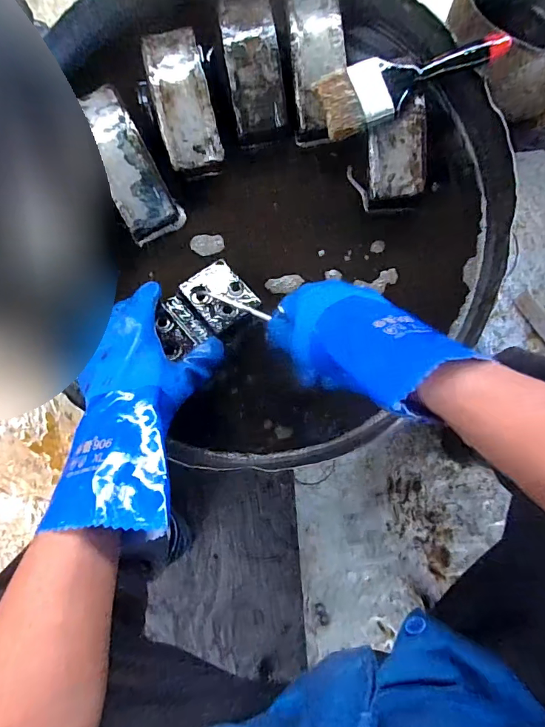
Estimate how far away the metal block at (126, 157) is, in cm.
49.6
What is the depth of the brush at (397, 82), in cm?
45.2
